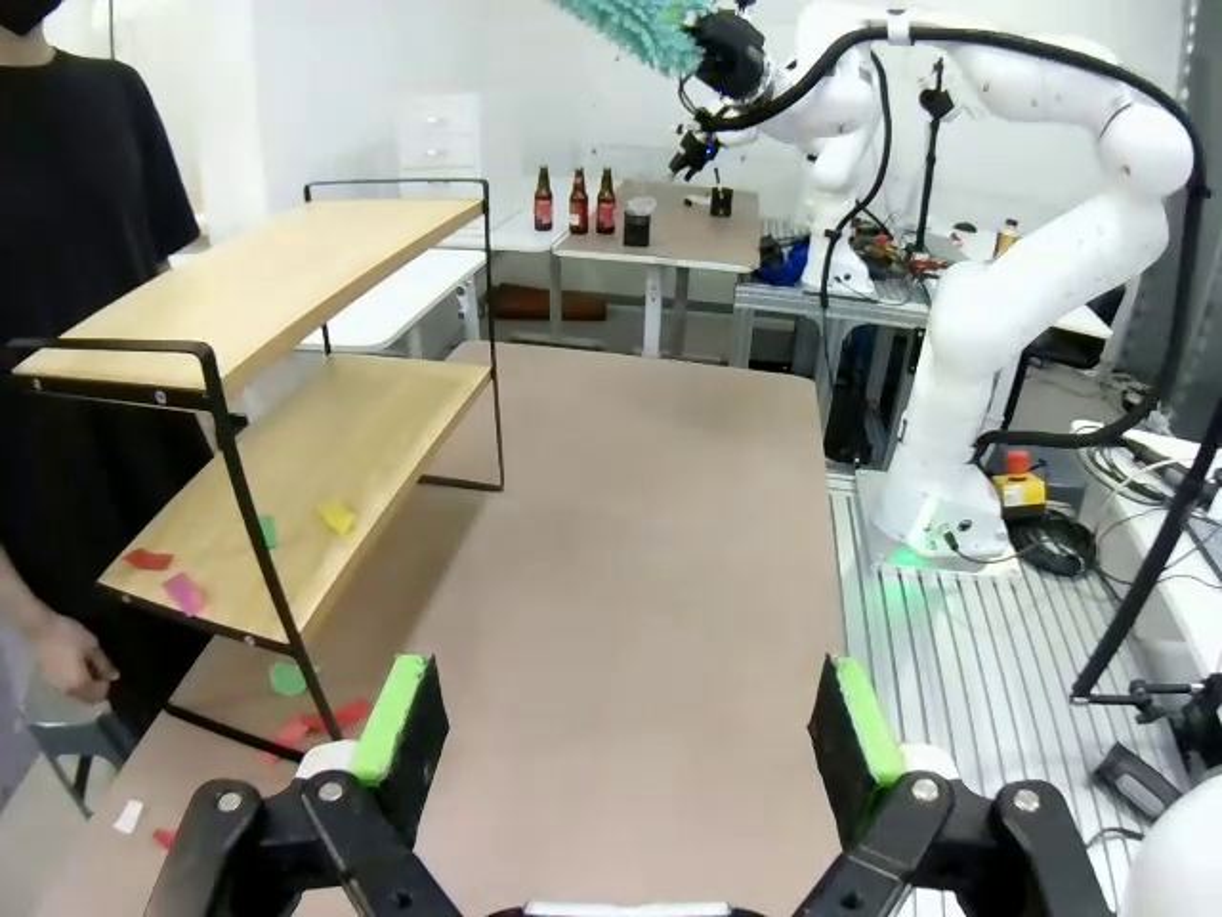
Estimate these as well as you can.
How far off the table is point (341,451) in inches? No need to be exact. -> 6 inches
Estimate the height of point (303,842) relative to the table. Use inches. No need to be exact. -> 15 inches
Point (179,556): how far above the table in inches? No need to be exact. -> 6 inches
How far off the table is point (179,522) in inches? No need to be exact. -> 6 inches
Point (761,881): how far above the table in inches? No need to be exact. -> 0 inches
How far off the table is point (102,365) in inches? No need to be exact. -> 13 inches
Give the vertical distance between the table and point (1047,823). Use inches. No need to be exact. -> 16 inches
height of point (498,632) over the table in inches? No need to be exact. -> 0 inches
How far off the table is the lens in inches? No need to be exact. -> 19 inches
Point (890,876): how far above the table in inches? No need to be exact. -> 15 inches
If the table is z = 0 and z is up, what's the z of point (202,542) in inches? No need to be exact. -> 6 inches
